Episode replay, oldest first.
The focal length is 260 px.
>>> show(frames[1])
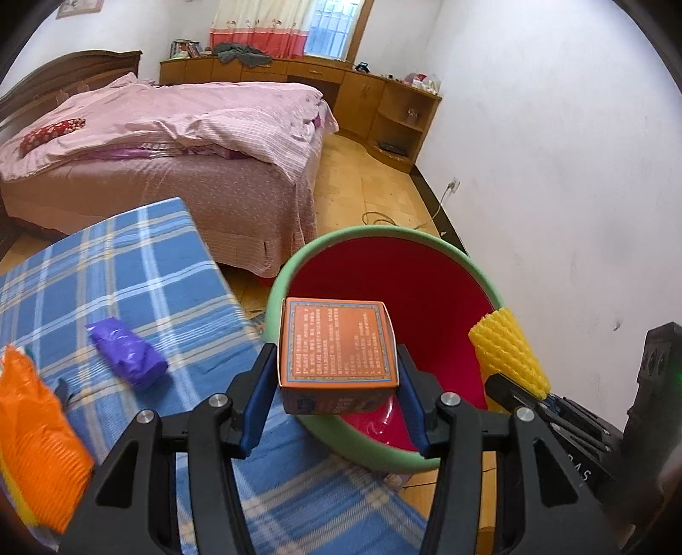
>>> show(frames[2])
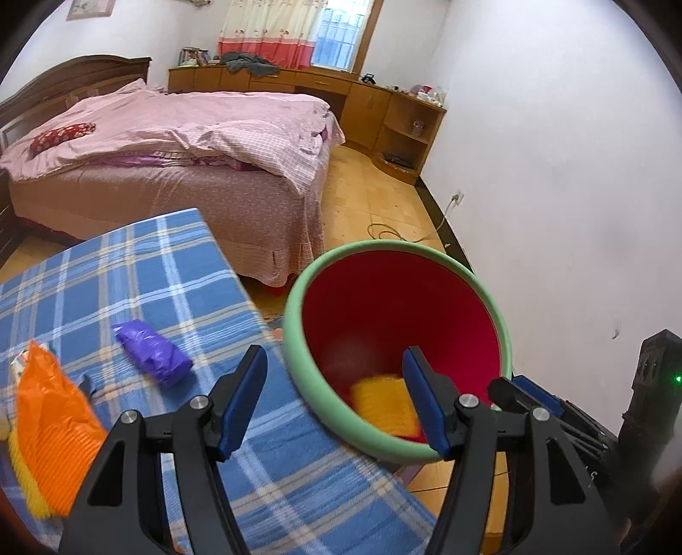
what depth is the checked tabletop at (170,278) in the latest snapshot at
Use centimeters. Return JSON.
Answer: {"answer_cm": 23.1}
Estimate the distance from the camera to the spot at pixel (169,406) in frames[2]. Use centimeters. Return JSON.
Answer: {"answer_cm": 14.7}
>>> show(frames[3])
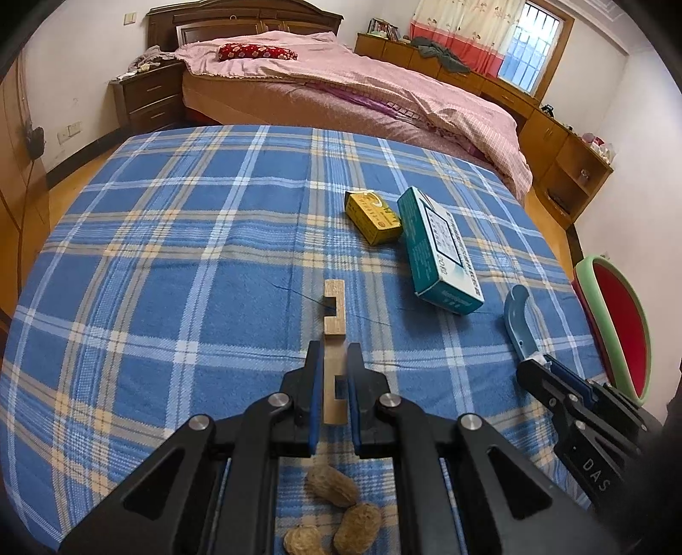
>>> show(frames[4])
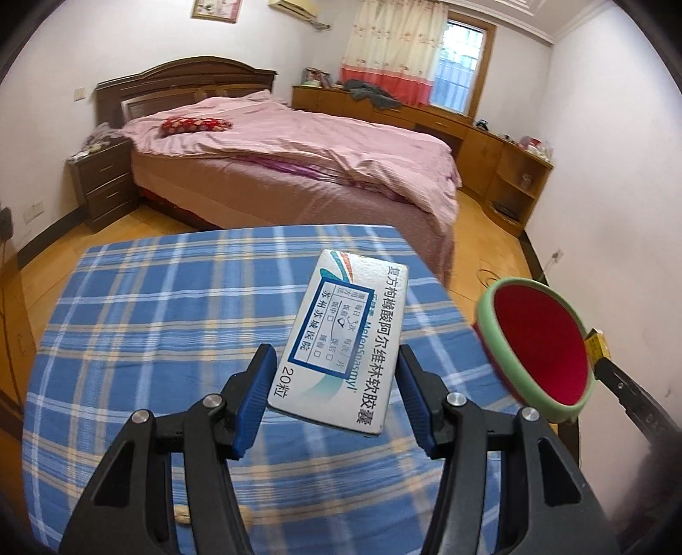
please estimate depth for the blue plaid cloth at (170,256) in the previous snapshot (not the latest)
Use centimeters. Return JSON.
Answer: {"answer_cm": 14.6}
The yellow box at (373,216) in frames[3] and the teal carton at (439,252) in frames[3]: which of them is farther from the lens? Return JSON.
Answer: {"answer": "yellow box"}
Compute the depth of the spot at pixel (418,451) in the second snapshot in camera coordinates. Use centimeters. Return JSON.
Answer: {"answer_cm": 14.8}
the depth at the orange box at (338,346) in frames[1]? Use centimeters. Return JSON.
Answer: {"answer_cm": 10.6}
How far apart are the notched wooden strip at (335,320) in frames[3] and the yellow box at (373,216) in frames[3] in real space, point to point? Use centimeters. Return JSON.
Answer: {"answer_cm": 8.6}
